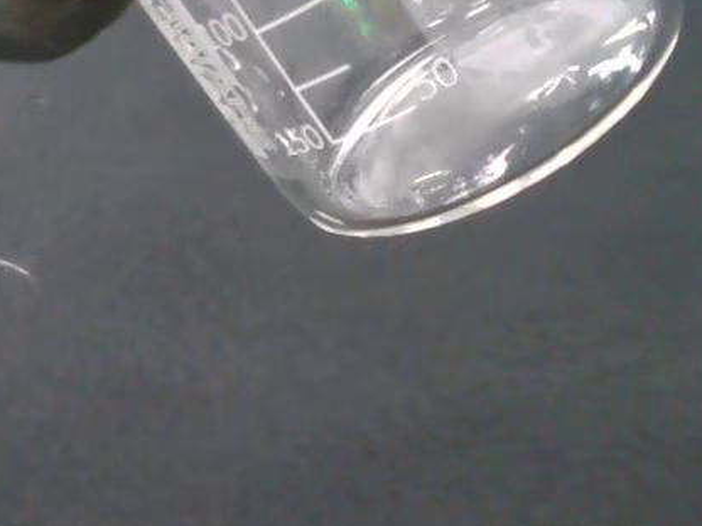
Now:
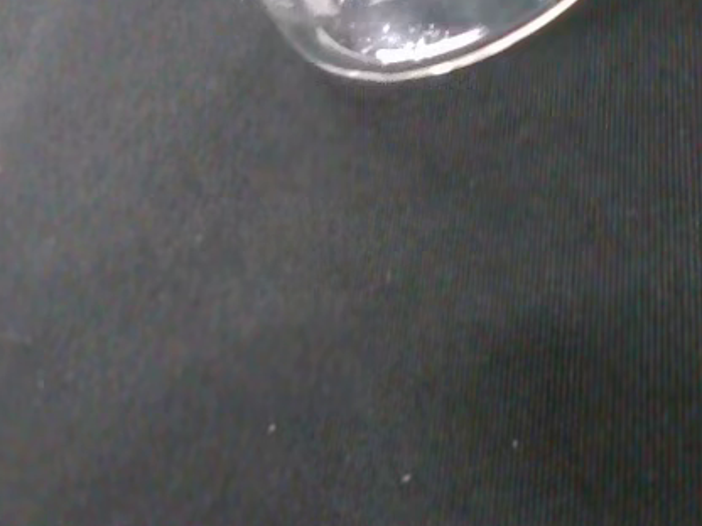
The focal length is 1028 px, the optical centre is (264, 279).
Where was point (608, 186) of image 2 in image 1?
[440, 419]
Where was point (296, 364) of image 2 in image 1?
[237, 483]
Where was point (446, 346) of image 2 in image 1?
[331, 494]
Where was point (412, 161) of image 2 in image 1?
[330, 366]
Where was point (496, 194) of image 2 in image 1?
[377, 405]
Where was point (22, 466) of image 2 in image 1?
[38, 508]
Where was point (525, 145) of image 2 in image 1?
[399, 378]
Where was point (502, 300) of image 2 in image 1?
[368, 474]
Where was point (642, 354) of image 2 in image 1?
out of view
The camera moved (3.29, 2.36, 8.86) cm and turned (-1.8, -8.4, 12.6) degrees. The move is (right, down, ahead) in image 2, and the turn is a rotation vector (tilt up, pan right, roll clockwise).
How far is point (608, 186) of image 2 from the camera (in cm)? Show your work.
Same point in image 1: (440, 419)
Lens distortion: small
Corrected for the turn = (440, 419) rotated by (1.8, 8.4, -12.6) degrees = (622, 331)
Disparity in y = 331 - 186 = 145 px
Pixels from centre = 331 - 279 = 52 px
Depth = (focal length · move down - pixels from centre · move ahead) / disparity = (1028 · 2.36 - 52 · 8.86) / 145 = (2426.08 - 460.72) / 145 = 1965.36 / 145 = 13.6 cm
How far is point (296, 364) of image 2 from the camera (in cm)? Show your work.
Same point in image 1: (237, 483)
Lens distortion: small
Corrected for the turn = (237, 483) rotated by (1.8, 8.4, -12.6) degrees = (429, 436)
Disparity in x = 429 - 296 = 133 px
Pixels from centre = 429 - 264 = 165 px
Depth = (focal length · move right - pixels from centre · move ahead) / disparity = (1028 · 3.29 - 165 · 8.86) / 133 = (3382.12 - 1461.9) / 133 = 1920.22 / 133 = 14.4 cm
